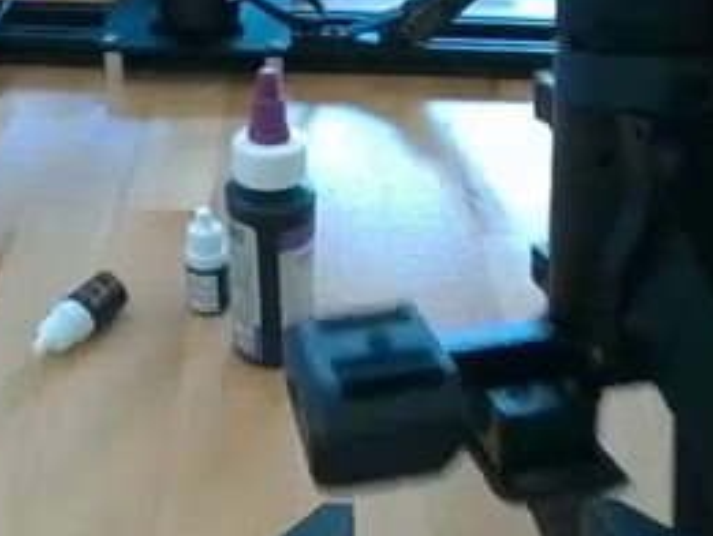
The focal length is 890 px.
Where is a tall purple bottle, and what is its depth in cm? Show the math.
Position in the image: (271, 198)
Edges: (270, 69), (270, 365)
Size in pixels = 365 - 69 = 296 px
True size ~ 11.7 cm
Distance = focal length * true size / size in pixels = 890 * 11.7 / 296 = 35.2 cm
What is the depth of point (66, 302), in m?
0.373
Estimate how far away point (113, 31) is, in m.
0.595
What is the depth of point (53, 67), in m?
0.602
